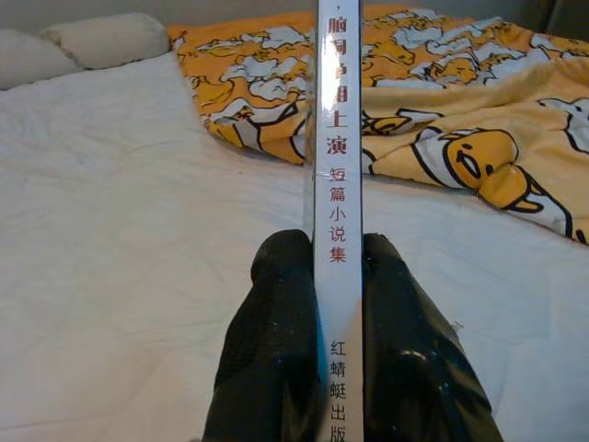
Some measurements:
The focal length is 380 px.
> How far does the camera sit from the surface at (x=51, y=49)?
Somewhere near 944 mm.
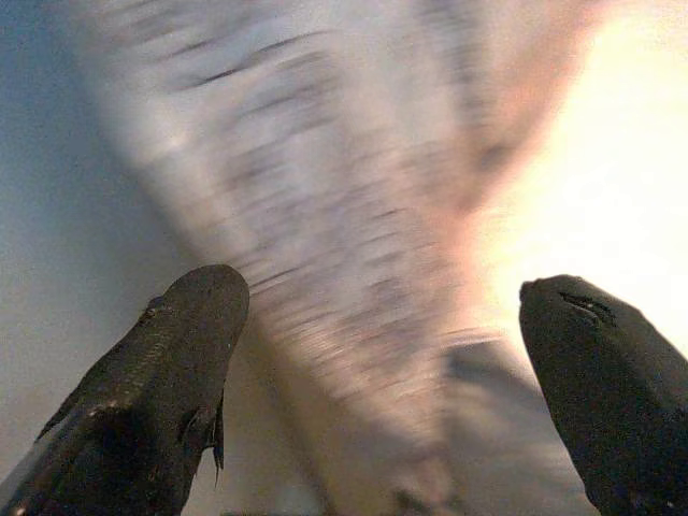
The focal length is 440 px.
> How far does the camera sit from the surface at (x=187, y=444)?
Somewhere near 71 mm.
